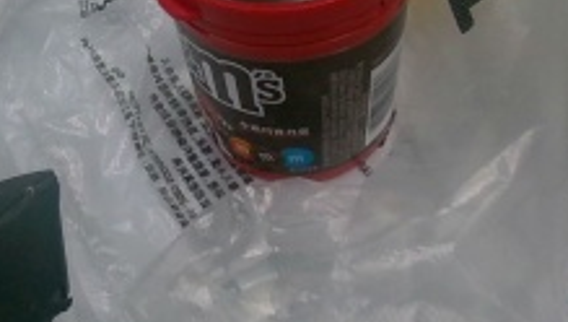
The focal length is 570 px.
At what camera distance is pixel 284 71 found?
0.134 metres

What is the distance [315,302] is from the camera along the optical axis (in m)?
0.128

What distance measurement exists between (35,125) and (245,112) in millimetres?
87

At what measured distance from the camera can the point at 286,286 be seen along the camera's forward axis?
0.135 meters

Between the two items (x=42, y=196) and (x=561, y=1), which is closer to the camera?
(x=42, y=196)

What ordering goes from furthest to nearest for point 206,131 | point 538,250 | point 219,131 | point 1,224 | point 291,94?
point 206,131, point 219,131, point 291,94, point 538,250, point 1,224

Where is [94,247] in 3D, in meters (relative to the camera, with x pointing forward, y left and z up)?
(0.167, 0.056, -0.026)

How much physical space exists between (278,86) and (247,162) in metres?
0.043

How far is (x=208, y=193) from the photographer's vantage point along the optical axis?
0.179m

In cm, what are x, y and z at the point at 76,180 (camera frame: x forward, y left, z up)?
(18.3, 6.7, -0.6)

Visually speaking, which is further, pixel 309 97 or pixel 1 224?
pixel 309 97

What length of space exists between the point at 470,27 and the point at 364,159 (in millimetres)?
50

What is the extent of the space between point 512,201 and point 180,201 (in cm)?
9.8

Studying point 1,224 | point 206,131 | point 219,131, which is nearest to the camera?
point 1,224

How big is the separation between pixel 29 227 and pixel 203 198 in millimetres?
101

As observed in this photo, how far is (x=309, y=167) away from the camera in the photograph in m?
0.170

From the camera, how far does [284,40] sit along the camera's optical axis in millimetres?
126

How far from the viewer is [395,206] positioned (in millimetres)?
139

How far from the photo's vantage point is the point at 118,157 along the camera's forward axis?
187 millimetres

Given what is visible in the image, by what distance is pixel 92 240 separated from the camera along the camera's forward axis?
16.9 cm

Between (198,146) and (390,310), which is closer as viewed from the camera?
(390,310)

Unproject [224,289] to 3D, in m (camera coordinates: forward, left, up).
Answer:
(0.131, 0.014, -0.030)

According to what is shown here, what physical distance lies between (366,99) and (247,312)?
2.52 inches
